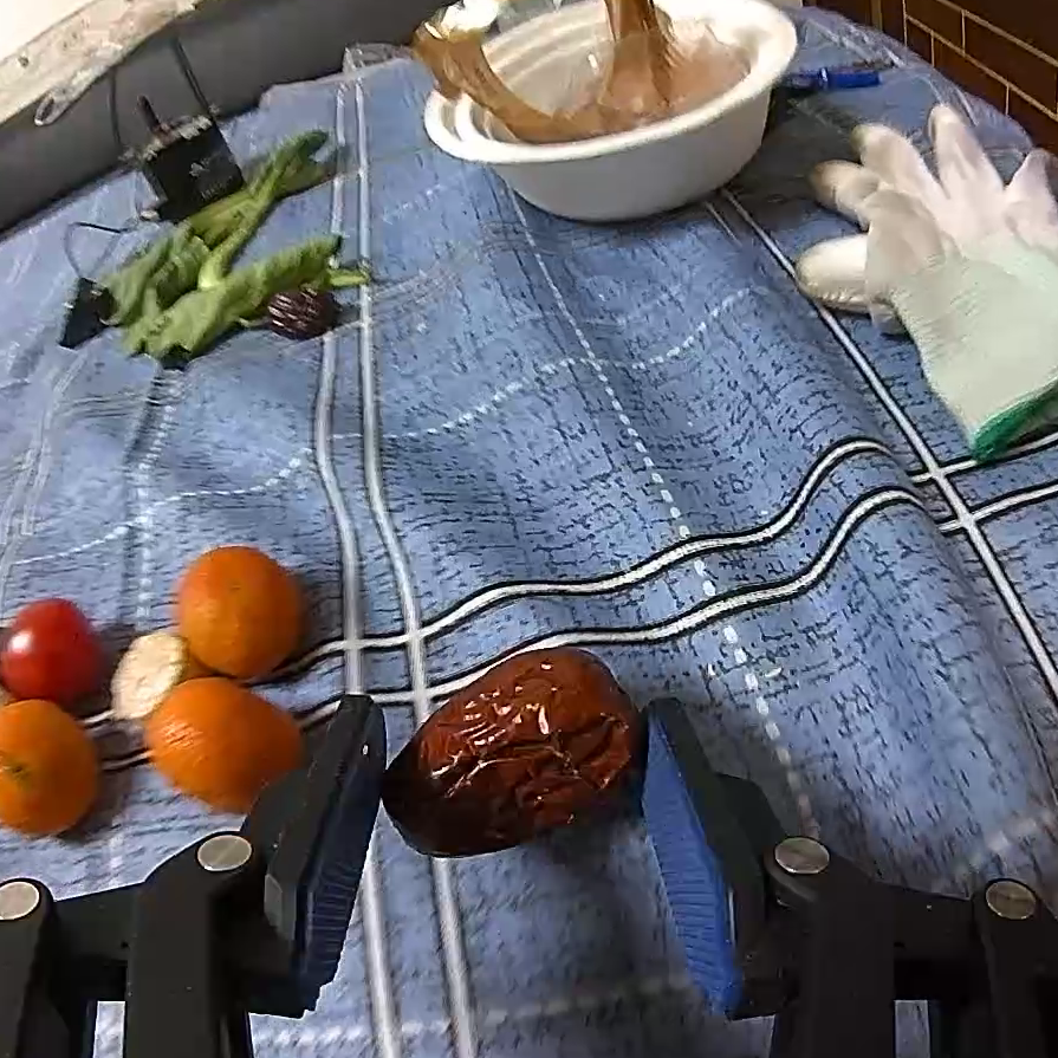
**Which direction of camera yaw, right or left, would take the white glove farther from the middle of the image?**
left

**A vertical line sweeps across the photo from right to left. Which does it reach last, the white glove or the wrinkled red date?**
the wrinkled red date

